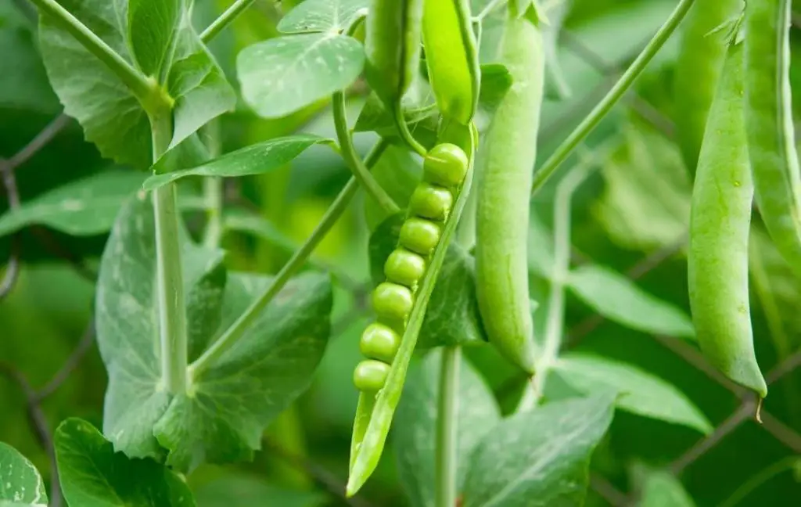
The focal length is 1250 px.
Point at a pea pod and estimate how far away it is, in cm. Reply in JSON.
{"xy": [400, 314], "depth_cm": 26.6}
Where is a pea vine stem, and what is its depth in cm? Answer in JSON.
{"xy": [167, 270], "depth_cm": 30.4}
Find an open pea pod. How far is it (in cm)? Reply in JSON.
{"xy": [394, 383], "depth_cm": 26.2}
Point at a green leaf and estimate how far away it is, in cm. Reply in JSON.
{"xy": [210, 310], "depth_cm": 34.2}
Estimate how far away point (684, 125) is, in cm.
36.2
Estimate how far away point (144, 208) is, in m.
0.349
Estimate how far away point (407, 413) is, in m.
0.402
